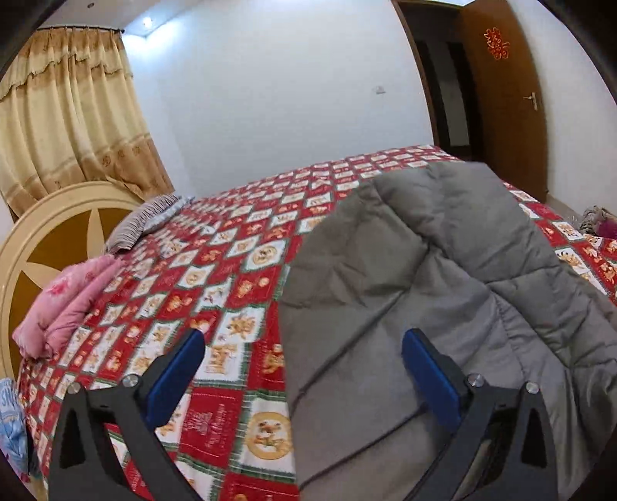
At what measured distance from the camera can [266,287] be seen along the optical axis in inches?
15.78

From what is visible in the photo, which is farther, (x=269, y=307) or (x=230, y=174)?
(x=230, y=174)

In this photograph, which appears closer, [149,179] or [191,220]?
[191,220]

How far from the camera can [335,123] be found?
1857 mm

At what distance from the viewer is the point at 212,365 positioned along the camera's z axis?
0.284 metres

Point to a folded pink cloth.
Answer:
(65,304)

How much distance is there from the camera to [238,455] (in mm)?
169

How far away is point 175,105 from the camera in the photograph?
1.788 meters

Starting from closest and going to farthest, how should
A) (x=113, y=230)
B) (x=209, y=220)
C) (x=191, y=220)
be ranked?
(x=209, y=220), (x=191, y=220), (x=113, y=230)

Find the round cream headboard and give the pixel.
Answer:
[46,239]

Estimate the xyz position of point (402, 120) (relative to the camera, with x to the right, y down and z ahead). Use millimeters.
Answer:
(927, -1311, 1748)

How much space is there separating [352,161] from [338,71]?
4.172 ft

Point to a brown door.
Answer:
[505,92]

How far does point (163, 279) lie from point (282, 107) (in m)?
1.937

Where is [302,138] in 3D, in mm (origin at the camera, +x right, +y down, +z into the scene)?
(7, -1142, 1957)

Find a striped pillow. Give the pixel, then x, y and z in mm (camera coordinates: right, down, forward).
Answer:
(144, 217), at (-926, -267, 1157)

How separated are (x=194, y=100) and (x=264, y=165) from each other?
104.5 cm

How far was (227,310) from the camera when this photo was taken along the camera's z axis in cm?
38.1

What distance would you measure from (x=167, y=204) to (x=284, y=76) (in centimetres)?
151.8

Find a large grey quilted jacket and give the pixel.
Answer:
[424, 277]

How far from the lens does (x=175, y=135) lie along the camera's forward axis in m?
1.975

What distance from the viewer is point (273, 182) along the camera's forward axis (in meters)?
1.157
